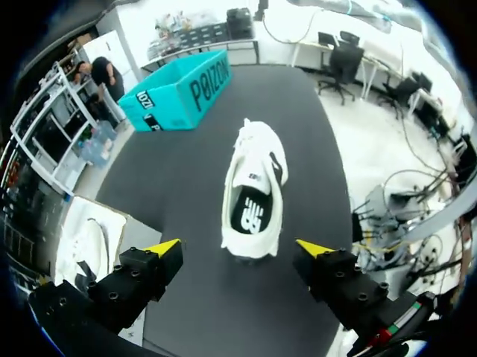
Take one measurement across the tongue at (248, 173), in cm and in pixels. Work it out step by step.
True span ~ 4.8 cm
Opposite edges: (236, 170), (268, 178)
Span in the image = sqrt((268 - 236)**2 + (178 - 170)**2) = 33 px
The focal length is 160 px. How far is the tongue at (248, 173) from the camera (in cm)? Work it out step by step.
Depth = focal length * true span / span in the image = 160 * 4.8 / 33 = 23.3 cm
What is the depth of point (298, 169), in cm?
32.6
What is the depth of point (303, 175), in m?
0.32
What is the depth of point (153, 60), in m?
2.06
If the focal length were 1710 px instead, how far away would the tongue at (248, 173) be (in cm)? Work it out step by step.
Depth = focal length * true span / span in the image = 1710 * 4.8 / 33 = 248.7 cm
